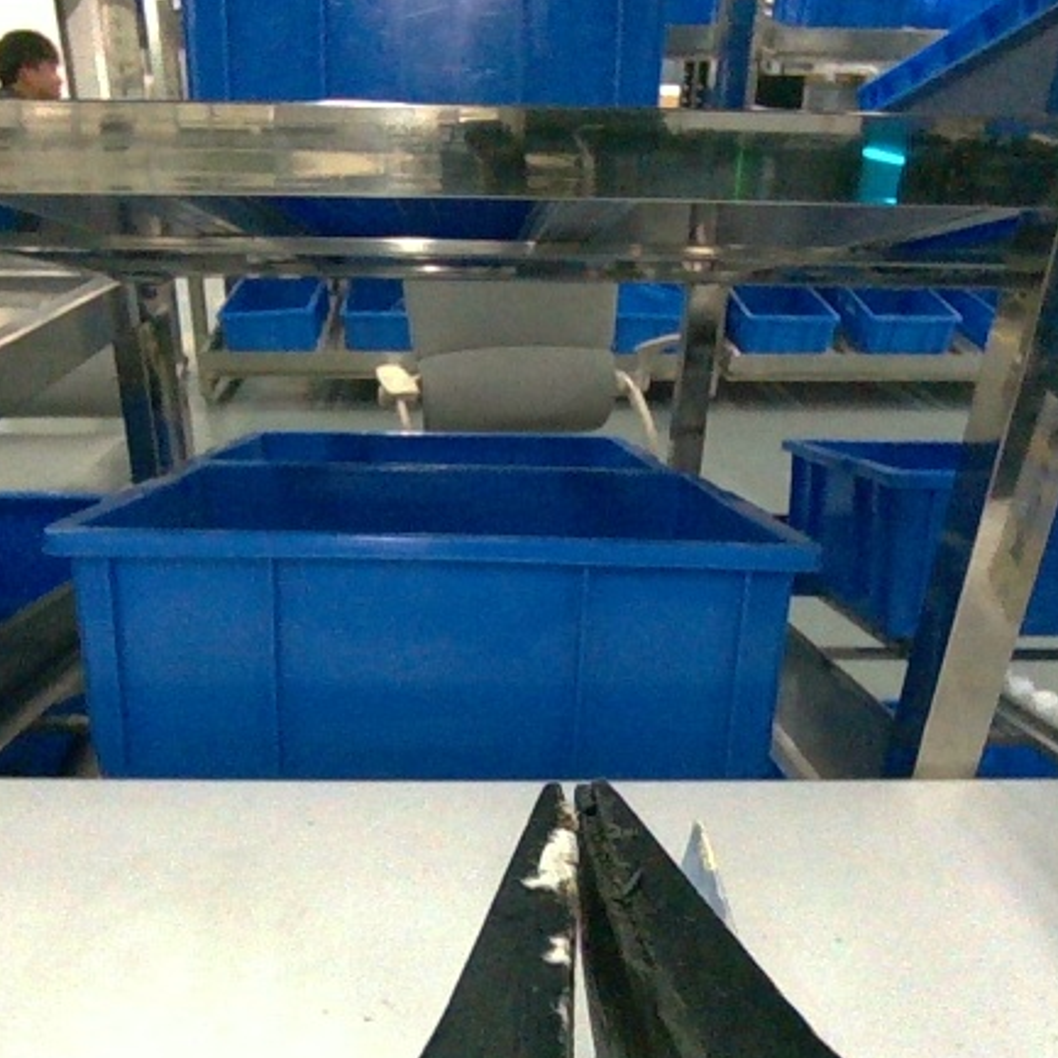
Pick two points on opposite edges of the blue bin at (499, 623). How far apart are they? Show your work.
Physical size: about 43.0 cm
Endpoints: (80, 618), (782, 627)
Size in the image = sqrt((782 - 80)^2 + (627 - 618)^2) = 702 px
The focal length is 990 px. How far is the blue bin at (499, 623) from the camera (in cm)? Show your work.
Depth = focal length * physical size / size in the image = 990 * 43.0 / 702 = 60.6 cm
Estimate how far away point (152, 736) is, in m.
0.619
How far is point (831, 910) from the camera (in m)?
0.482
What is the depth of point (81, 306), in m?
1.002
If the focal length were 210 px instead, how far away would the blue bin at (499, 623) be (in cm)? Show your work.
Depth = focal length * physical size / size in the image = 210 * 43.0 / 702 = 12.9 cm
